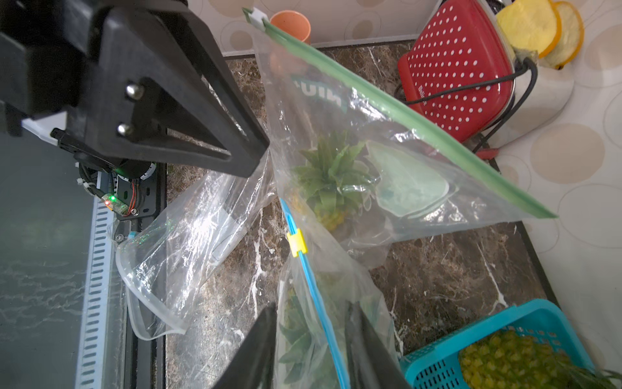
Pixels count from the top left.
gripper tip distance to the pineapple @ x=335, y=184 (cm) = 17
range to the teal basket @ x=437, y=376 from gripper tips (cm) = 43
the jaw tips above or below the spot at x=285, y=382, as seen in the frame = above
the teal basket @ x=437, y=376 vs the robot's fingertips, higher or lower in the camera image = lower
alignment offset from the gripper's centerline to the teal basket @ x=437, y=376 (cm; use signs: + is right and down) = [22, 34]
